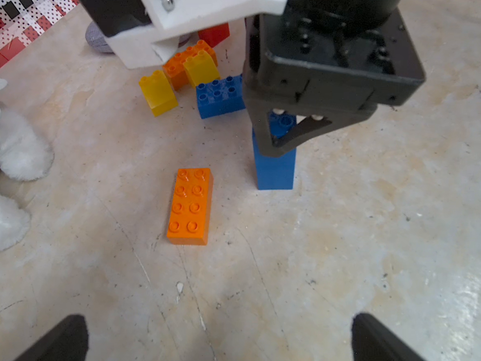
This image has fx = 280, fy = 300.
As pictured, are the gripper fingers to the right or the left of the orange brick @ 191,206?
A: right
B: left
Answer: A
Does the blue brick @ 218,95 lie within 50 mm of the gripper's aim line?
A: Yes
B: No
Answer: A
